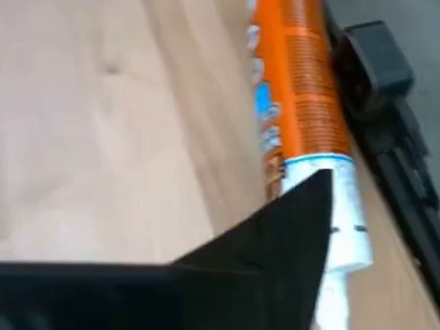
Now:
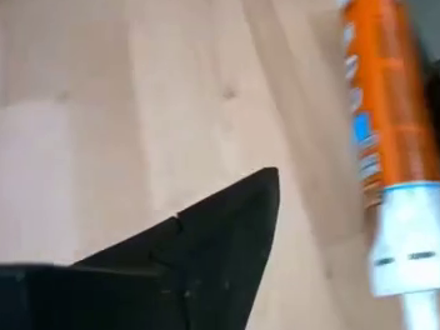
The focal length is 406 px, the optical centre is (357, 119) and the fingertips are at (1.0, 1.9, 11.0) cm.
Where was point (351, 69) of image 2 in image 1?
[253, 39]
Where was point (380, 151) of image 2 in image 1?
[282, 123]
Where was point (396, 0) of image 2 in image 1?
out of view
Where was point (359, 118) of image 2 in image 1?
[260, 89]
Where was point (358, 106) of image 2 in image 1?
[259, 79]
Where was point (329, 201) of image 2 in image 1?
[230, 186]
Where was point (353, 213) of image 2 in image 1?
[255, 195]
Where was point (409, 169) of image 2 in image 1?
[313, 141]
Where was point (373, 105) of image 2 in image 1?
[275, 75]
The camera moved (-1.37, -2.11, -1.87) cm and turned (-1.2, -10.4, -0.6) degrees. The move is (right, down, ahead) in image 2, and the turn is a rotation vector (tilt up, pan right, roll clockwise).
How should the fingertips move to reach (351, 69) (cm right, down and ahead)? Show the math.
Same point in image 1: (253, 39)
Lens distortion: small
With the camera's turn undone = (253, 39) rotated by (1.2, 10.4, 0.6) degrees = (329, 32)
Shift in y = 32 - 69 = -37 px
Pixels from centre = 32 - 119 = -87 px
Depth = (focal length * move down - pixels from centre * move ahead) / shift = (406 * (-2.11) - (-87) * (-1.87)) / (-37) = (-856.66 - 162.69) / (-37) = -1019.35 / (-37) = 27.6 cm
Right of the camera = (x - centre x) * depth / focal length = (351 - 357) * 27.6 / 406 = -0.4 cm
Down from the camera = (y - centre y) * depth / focal length = (69 - 119) * 27.6 / 406 = -3.4 cm
From the fingertips = (right, down, depth) - fingertips = (-0.4, -3.4, 27.6) - (1.0, 1.9, 11.0) = (-1.4, -5.3, 16.6) cm
Is that point where the fingertips would close? no
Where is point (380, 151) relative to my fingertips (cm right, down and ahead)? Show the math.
Same point in image 1: (282, 123)
Lens distortion: small
With the camera's turn undone = (282, 123) rotated by (1.2, 10.4, 0.6) degrees = (357, 114)
Shift in y = 114 - 151 = -37 px
Pixels from centre = 114 - 119 = -5 px
Depth = (focal length * move down - pixels from centre * move ahead) / shift = (406 * (-2.11) - (-5) * (-1.87)) / (-37) = (-856.66 - 9.35) / (-37) = -866.01 / (-37) = 23.4 cm
Right of the camera = (x - centre x) * depth / focal length = (380 - 357) * 23.4 / 406 = 1.3 cm
Down from the camera = (y - centre y) * depth / focal length = (151 - 119) * 23.4 / 406 = 1.8 cm
From the fingertips = (right, down, depth) - fingertips = (1.3, 1.8, 23.4) - (1.0, 1.9, 11.0) = (0.3, -0.1, 12.4) cm
Is that point where the fingertips would close? no
